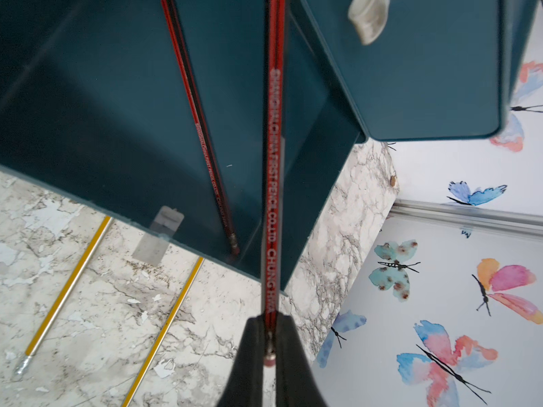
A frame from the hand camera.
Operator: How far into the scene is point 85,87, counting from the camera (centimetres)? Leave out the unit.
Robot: 12.1
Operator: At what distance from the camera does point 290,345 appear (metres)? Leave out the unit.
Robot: 0.076
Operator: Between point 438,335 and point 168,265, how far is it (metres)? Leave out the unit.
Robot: 0.496
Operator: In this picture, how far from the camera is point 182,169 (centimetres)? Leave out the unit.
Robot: 16.3
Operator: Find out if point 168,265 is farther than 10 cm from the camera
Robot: yes
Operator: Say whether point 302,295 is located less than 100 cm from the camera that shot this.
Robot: yes
